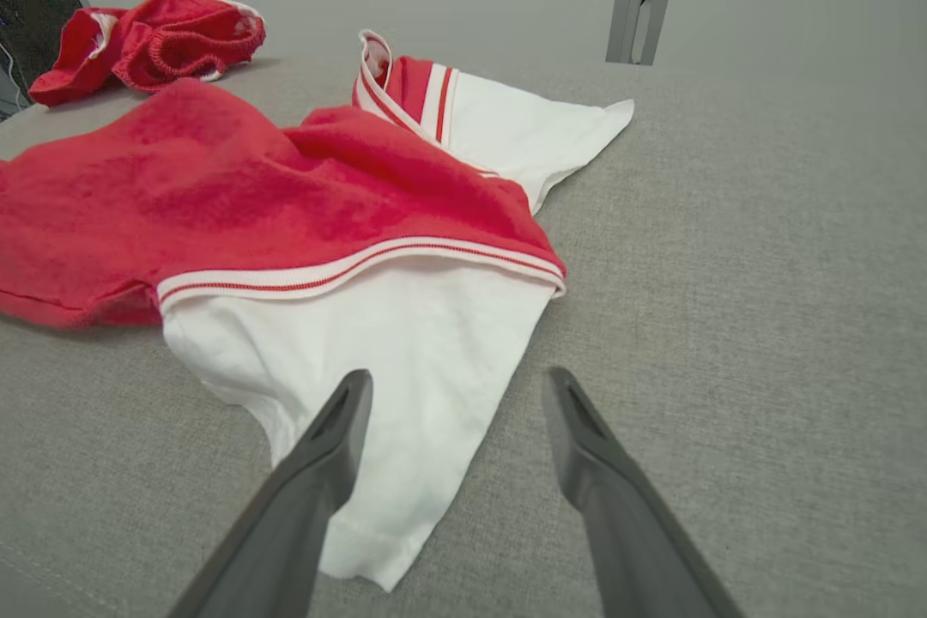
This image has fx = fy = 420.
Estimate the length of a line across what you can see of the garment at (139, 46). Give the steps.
Physical size ≈ 19.7 cm
Endpoints: (57, 58), (264, 30)
Size in the image = sqrt((264 - 57)^2 + (58 - 30)^2) = 209 px
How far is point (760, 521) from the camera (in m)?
0.13
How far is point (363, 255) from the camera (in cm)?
16.4
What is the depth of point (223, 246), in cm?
17.8
